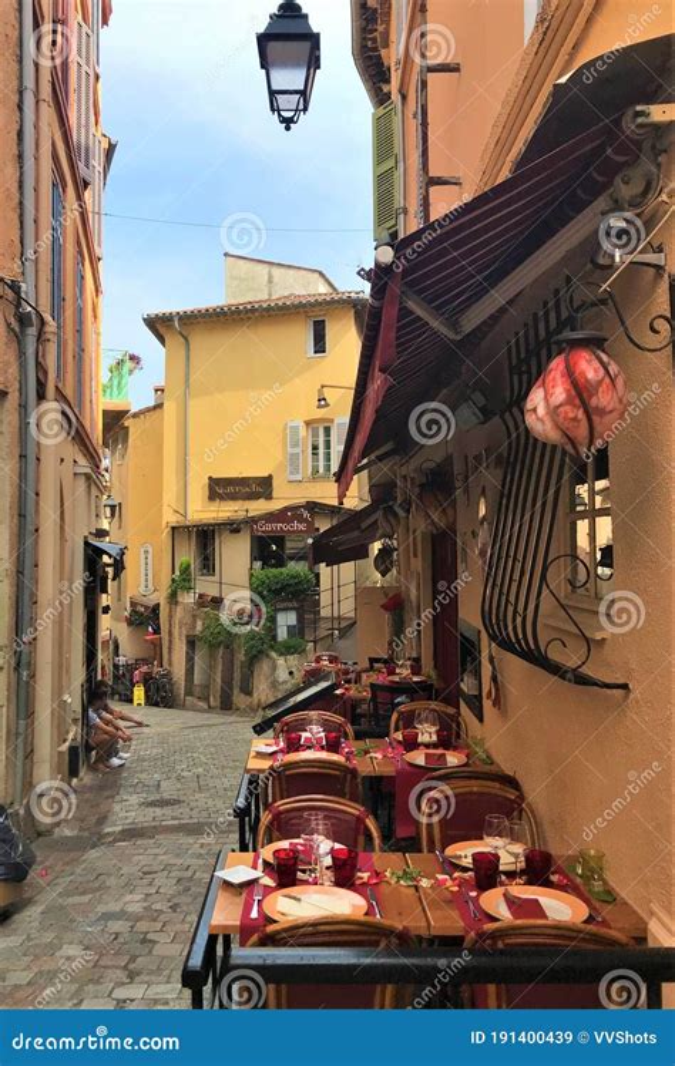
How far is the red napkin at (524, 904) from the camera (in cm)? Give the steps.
Endpoints: (504, 902), (547, 916)
Actual size: about 19.4 cm
Size in pixels = sqrt((547 - 504)^2 + (916 - 902)^2) = 45 px
Focal length: about 780 px
Distance from the camera = focal length * actual size / size in pixels = 780 * 19.4 / 45 = 336.3 cm
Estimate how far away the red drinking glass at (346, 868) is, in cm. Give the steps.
Endpoints: (344, 846), (344, 888)
Actual size: about 20.1 cm
Size in pixels = 888 - 846 = 42 px
Distance from the camera = focal length * actual size / size in pixels = 780 * 20.1 / 42 = 373.3 cm
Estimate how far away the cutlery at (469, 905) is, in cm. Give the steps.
Endpoints: (465, 886), (476, 921)
Actual size: about 16.9 cm
Size in pixels = sqrt((476 - 465)^2 + (921 - 886)^2) = 37 px
Distance from the camera = focal length * actual size / size in pixels = 780 * 16.9 / 37 = 356.3 cm
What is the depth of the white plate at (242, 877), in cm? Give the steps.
Endpoints: (220, 881), (261, 871)
Actual size: about 19.9 cm
Size in pixels = sqrt((261 - 220)^2 + (881 - 871)^2) = 42 px
Distance from the camera = focal length * actual size / size in pixels = 780 * 19.9 / 42 = 369.6 cm
